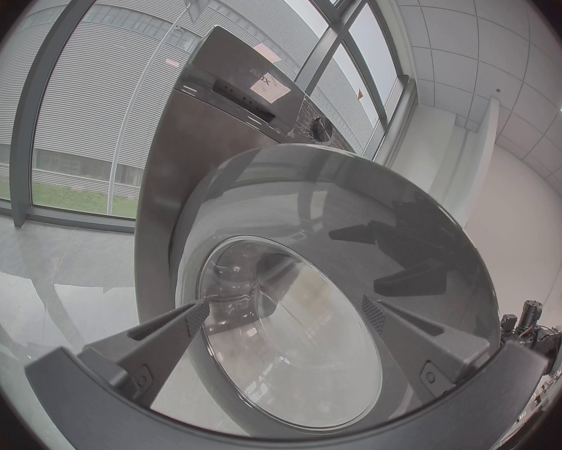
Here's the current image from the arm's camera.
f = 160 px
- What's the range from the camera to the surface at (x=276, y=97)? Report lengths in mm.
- About 239 millimetres from the camera.
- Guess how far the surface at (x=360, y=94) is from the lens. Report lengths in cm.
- It's about 132.5 centimetres away.
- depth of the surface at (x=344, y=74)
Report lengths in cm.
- It's 104.3 centimetres away.
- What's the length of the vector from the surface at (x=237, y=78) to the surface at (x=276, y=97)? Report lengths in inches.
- Straight line: 3.1 inches.
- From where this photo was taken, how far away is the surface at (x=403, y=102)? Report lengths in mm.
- That's 1537 millimetres.
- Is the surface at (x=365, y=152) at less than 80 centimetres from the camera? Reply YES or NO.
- NO
